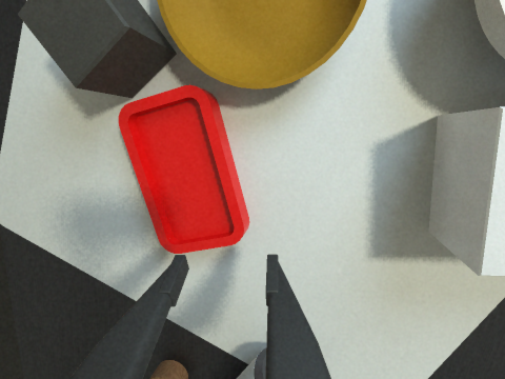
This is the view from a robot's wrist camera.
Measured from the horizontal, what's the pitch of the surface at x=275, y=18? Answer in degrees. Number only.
0
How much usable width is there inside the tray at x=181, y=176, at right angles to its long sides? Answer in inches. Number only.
2.2
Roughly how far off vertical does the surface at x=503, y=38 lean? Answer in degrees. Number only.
5
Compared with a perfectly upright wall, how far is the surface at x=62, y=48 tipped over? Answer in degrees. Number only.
90
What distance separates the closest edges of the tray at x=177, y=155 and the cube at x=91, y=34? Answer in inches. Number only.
0.3
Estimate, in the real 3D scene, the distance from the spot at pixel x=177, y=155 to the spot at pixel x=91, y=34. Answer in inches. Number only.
3.1
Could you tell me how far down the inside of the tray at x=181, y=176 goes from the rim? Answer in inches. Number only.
0.3
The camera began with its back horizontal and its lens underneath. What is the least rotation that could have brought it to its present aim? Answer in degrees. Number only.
19
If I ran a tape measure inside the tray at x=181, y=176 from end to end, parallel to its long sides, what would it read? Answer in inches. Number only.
3.9
